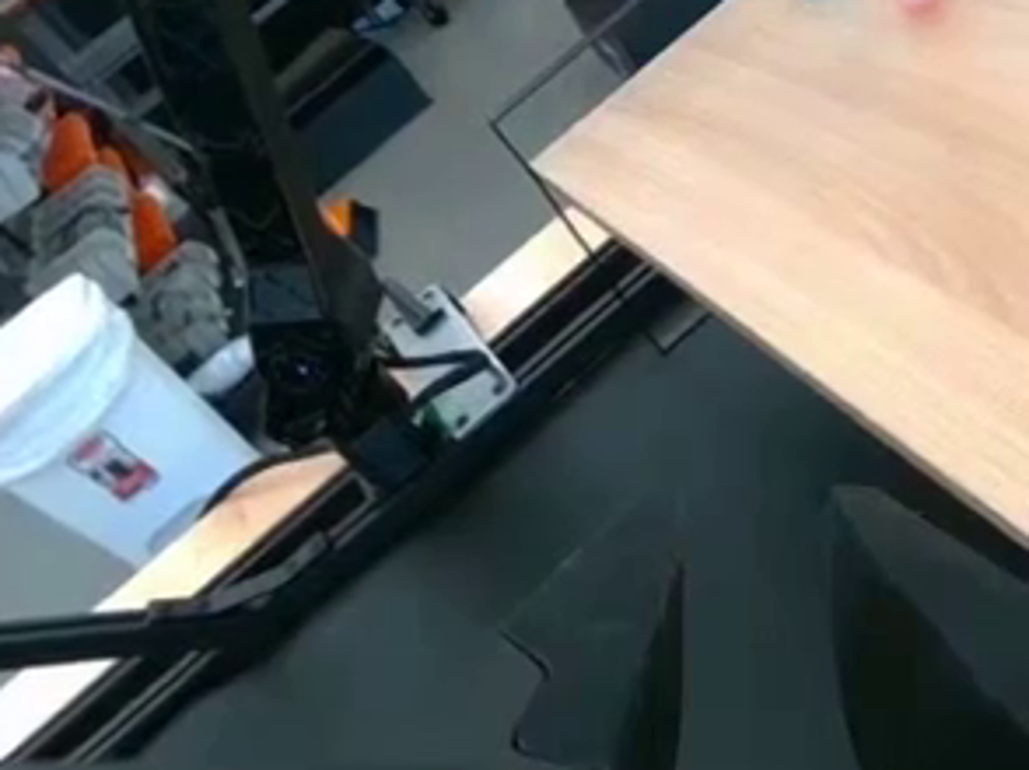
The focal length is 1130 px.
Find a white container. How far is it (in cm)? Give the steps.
Pixel: (57, 414)
Endpoints: (21, 495), (157, 359)
Apparent size = sqrt((157 - 21)^2 + (495 - 359)^2) = 192 px
Physical size: about 38.4 cm
Distance from the camera = focal length * physical size / apparent size = 1130 * 38.4 / 192 = 226.0 cm
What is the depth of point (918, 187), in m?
0.406
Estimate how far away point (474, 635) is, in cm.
58.6
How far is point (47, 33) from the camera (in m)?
3.732
